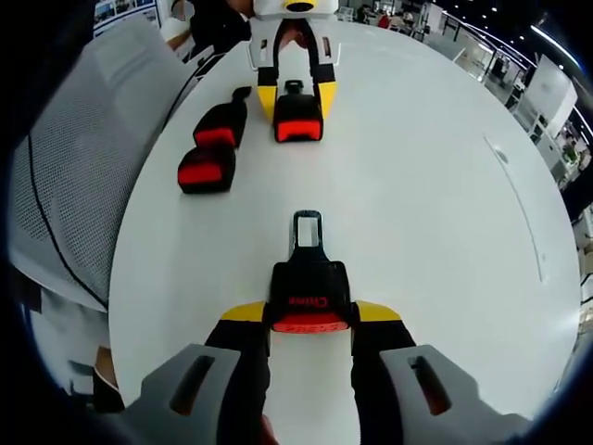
Checking: how far is pixel [233, 321] from my camera right now in metres? Roughly is fine. Reply in plain English. Answer: 0.08 meters or so.
Checking: how far is pixel [344, 172] from my camera right now in metres? Roughly is fine. Reply in plain English. Answer: 0.19 meters or so.
Checking: how far is pixel [416, 77] from my camera right now in metres? Roughly is fine. Reply in plain English. Answer: 0.34 meters or so.
Checking: how far is pixel [145, 319] from my camera right now in metres? Roughly is fine. Reply in plain English. Answer: 0.12 meters or so.
Checking: how far is pixel [270, 65] from my camera right now in metres? Roughly is fine. Reply in plain English. Answer: 0.15 meters or so.
Checking: how far is pixel [303, 196] from my camera right now in metres? Roughly is fine. Reply in plain English. Answer: 0.18 meters or so.
If I'm looking through this camera, how far away is pixel [179, 256] in metres? Roughly is fine. Reply in plain English. Answer: The depth is 0.15 meters.
